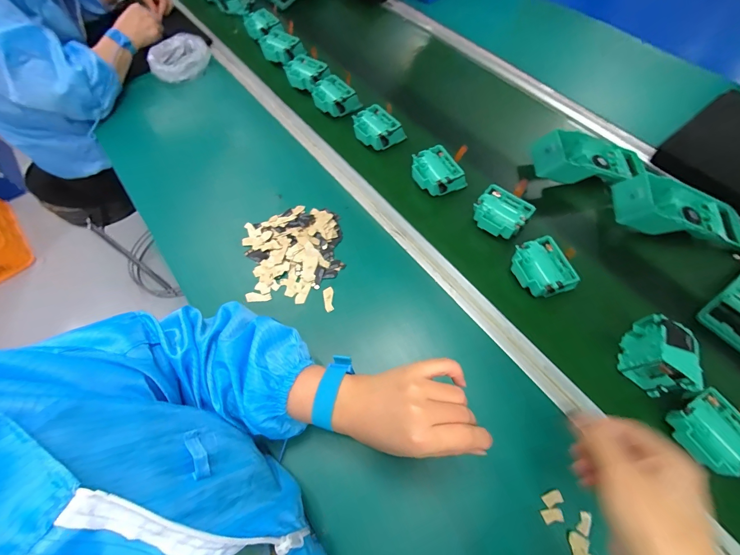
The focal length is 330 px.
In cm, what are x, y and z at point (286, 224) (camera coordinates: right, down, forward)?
(-13.3, -8.5, 52.1)

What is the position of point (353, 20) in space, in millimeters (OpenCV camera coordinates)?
(-44, -669, 848)

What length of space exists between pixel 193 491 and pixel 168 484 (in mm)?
19

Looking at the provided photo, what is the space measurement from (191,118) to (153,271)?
73.4cm

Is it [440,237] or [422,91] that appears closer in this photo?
[440,237]

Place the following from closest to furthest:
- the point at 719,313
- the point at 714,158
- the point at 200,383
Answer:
the point at 200,383 < the point at 719,313 < the point at 714,158

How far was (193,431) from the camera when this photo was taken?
0.921 ft

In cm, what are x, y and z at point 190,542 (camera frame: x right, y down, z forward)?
(-10.2, 15.0, 18.5)

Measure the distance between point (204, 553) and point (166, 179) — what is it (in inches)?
34.15

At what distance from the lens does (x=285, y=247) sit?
49.3cm

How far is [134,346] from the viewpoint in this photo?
300 millimetres

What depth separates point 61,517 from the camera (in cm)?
16.5

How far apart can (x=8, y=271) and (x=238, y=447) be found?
173.4cm

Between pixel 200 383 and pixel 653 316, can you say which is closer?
pixel 200 383

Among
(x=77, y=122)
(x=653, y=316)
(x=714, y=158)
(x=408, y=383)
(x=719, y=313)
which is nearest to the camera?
(x=408, y=383)

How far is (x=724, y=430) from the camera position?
0.345 metres

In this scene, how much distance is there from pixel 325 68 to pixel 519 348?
638 millimetres

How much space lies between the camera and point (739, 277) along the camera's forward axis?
1.415 ft

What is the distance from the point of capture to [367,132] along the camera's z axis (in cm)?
57.6

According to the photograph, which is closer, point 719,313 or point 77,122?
point 719,313

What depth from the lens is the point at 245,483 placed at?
0.287 metres

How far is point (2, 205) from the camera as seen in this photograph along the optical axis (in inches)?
56.22

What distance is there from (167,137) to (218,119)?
13.4 cm
